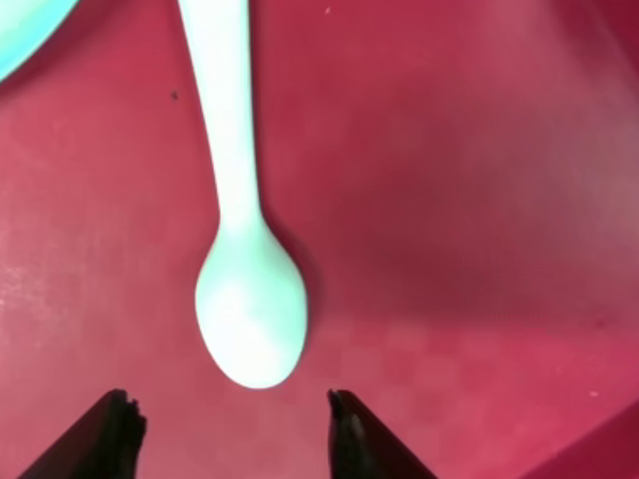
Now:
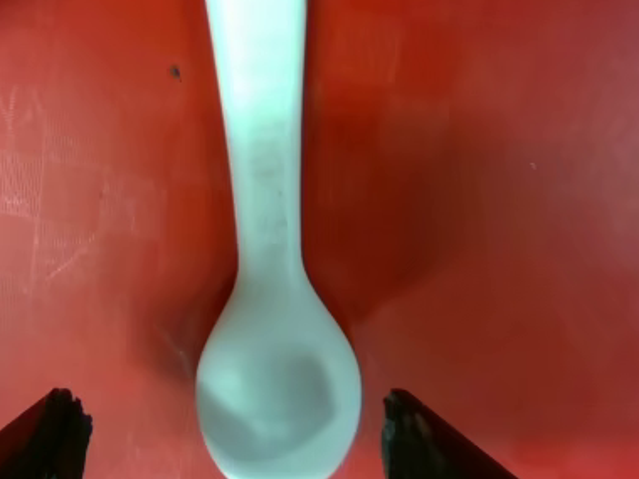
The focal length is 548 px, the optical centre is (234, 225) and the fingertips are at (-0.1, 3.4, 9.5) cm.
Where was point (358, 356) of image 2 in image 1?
[304, 273]
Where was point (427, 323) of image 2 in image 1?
[350, 242]
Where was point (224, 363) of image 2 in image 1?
[216, 292]
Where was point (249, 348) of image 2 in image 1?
[232, 280]
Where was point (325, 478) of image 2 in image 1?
[289, 373]
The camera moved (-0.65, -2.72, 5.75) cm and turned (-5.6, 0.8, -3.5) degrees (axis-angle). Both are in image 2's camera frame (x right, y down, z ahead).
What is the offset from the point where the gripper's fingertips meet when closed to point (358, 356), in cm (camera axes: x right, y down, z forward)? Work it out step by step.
In image 1: (304, 273)
Lens distortion: small
Without the rotation = (304, 273) rotated by (5.6, -0.8, 3.5) degrees = (295, 223)
Parallax in y = 223 - 356 = -133 px
Pixels from centre = 223 - 225 = -2 px
Depth = (focal length · move down - pixels from centre · move ahead) / parallax = (548 · (-2.72) - (-2) · 5.75) / (-133) = (-1490.56 - (-11.5)) / (-133) = -1479.06 / (-133) = 11.1 cm
Right of the camera = (x - centre x) · depth / focal length = (358 - 234) · 11.1 / 548 = 2.5 cm
Down from the camera = (y - centre y) · depth / focal length = (356 - 225) · 11.1 / 548 = 2.7 cm
From the fingertips = (right, down, depth) - fingertips = (2.5, 2.7, 11.1) - (-0.1, 3.4, 9.5) = (2.6, -0.7, 1.6) cm
Would the fingertips close on that exact spot? no
